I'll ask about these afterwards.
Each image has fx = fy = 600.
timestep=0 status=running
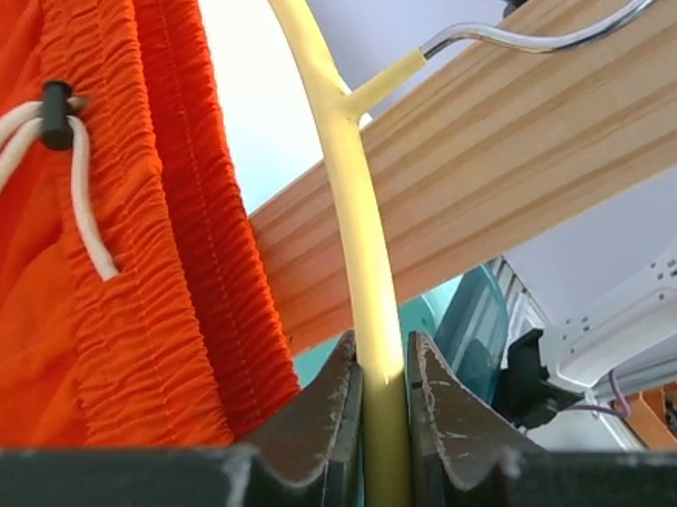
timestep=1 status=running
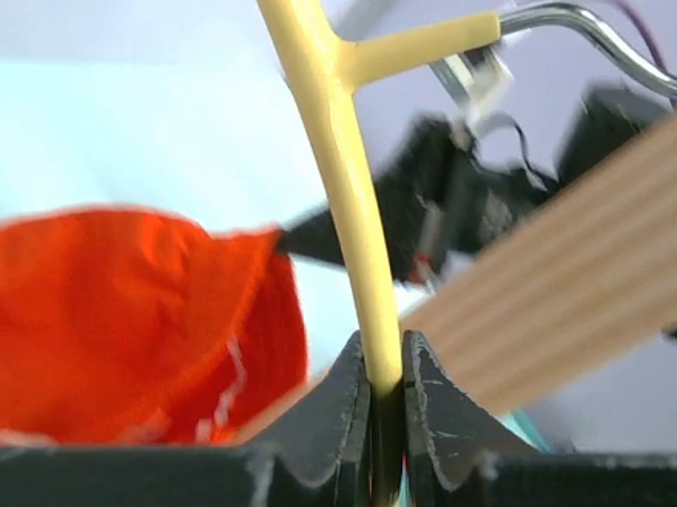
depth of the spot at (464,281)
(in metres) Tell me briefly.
It's about 0.195 metres away.
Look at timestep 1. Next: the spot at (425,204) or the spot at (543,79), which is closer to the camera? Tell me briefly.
Pretty sure it's the spot at (425,204).
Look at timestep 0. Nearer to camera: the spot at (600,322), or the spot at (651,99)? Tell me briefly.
The spot at (651,99), by the look of it.
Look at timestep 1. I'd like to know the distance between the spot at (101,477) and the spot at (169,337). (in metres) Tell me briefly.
0.389 metres
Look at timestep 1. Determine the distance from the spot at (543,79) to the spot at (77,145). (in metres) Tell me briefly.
I'd say 0.595 metres.
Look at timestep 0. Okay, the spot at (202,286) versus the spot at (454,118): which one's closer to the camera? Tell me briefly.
That's the spot at (454,118).
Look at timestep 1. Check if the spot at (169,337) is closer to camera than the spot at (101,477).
no
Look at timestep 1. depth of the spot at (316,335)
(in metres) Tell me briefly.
Close to 0.693 metres.
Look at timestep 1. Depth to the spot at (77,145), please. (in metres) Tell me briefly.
It's 0.640 metres away.
